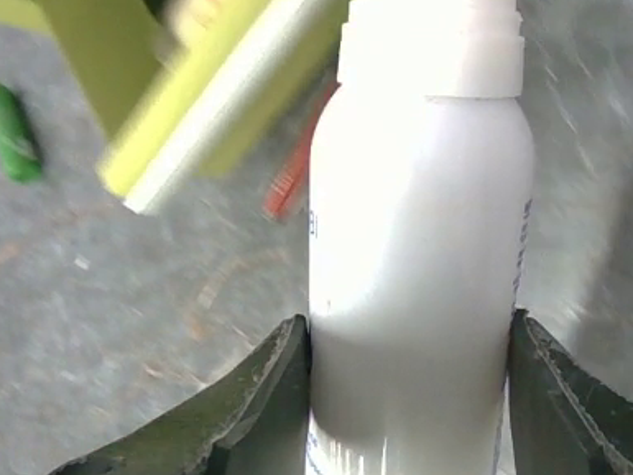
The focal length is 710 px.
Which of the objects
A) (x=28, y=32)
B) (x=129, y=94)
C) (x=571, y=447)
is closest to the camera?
(x=571, y=447)

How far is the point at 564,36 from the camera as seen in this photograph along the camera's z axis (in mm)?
211

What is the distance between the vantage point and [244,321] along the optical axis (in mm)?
315

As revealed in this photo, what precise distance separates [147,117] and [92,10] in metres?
0.095

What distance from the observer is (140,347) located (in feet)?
1.215

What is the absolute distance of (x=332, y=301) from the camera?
0.134 m

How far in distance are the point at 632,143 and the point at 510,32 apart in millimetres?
95

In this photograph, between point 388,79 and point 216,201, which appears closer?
point 388,79

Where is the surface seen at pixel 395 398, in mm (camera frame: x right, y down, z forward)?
(15, 30, 131)

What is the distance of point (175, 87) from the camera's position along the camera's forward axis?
23.4 cm

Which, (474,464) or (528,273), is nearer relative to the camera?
(474,464)

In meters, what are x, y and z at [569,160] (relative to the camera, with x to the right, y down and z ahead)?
(0.078, -0.024, 0.209)

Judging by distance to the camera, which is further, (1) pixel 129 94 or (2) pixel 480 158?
(1) pixel 129 94

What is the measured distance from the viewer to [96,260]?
40.1cm

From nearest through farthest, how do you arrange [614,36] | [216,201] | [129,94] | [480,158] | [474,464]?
[480,158]
[474,464]
[614,36]
[129,94]
[216,201]

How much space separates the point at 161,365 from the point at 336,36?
18.4 centimetres

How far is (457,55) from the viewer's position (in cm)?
11.7

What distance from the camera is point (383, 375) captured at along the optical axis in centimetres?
13.0

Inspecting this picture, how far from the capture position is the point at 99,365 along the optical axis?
39.8 cm

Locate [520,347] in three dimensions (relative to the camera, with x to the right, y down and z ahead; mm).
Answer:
(37, 20, 125)

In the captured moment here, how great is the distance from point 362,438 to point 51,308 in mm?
339

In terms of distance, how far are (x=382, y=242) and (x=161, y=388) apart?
10.21 inches

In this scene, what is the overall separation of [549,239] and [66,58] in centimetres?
19.3
